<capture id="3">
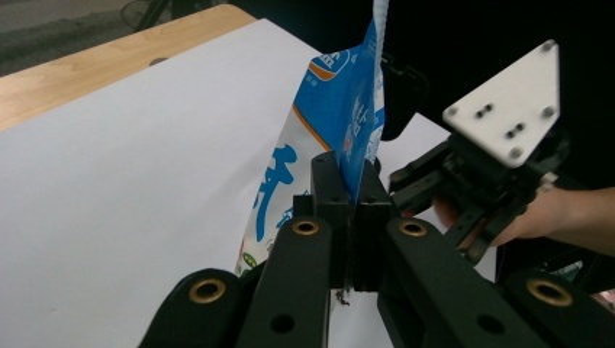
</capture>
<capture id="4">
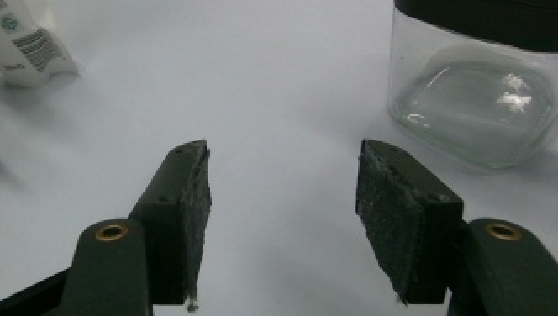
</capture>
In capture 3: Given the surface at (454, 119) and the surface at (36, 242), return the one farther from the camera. The surface at (36, 242), I'd say.
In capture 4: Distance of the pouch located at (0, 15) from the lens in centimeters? 23.5 centimetres.
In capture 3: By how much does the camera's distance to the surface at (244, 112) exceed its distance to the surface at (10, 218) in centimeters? Close to 16.5 centimetres.
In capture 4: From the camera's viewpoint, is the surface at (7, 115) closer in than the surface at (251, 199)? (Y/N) N
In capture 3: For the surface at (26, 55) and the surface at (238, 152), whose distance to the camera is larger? The more distant is the surface at (26, 55).
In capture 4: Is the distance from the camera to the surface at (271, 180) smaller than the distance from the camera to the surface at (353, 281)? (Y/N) N
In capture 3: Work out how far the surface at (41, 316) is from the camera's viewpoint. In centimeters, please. Maybe 21.5 centimetres.
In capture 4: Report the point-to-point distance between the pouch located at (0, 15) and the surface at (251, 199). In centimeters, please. Close to 21.8 centimetres.
